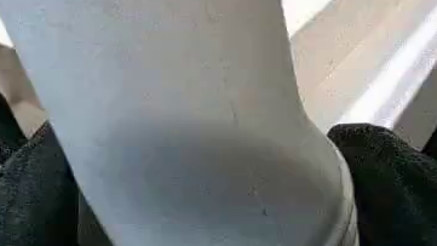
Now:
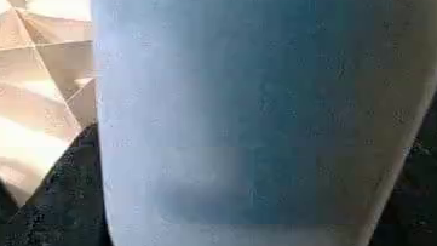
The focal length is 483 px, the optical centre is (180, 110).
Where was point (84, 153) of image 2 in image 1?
on the gripper
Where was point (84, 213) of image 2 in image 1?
on the gripper
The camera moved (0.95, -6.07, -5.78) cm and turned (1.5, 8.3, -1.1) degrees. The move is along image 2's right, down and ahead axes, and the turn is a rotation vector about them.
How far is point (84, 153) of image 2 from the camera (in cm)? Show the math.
In image 1: it moves with the camera, so can't triangulate
Estimated depth: about 7.9 cm
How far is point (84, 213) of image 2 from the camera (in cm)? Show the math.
In image 1: it moves with the camera, so can't triangulate
Estimated depth: about 6.9 cm
